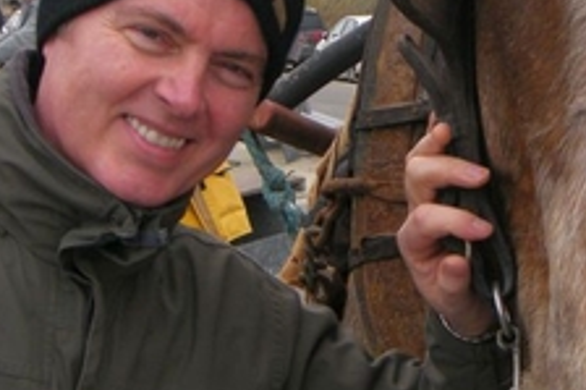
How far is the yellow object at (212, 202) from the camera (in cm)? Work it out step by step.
Edge pixels: (210, 174), (237, 242)
Actual size ≈ 29.9 cm
Size in pixels = √((237 − 210)² + (242 − 174)²) = 73 px
Focal length ≈ 1430 px
Distance from the camera = focal length × actual size / size in pixels = 1430 × 29.9 / 73 = 585.7 cm
